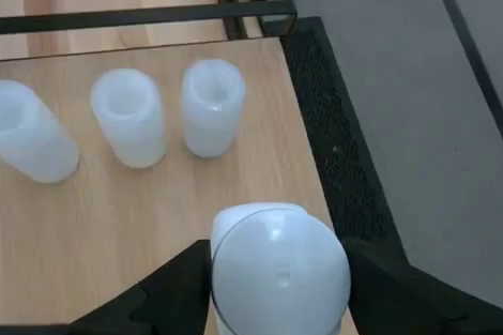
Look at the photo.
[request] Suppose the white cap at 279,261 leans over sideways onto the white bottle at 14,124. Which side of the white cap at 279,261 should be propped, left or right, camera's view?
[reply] left
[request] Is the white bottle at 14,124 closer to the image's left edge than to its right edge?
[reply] yes
